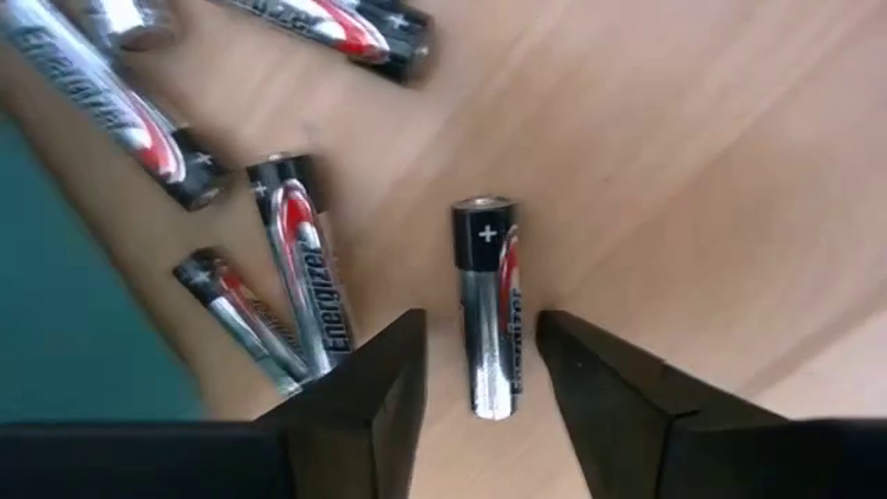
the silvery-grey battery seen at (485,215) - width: 1.3 centimetres.
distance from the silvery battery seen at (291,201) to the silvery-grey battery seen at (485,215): 4.0 centimetres.
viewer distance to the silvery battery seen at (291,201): 9.3 centimetres.
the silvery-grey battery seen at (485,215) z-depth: 9.0 centimetres.
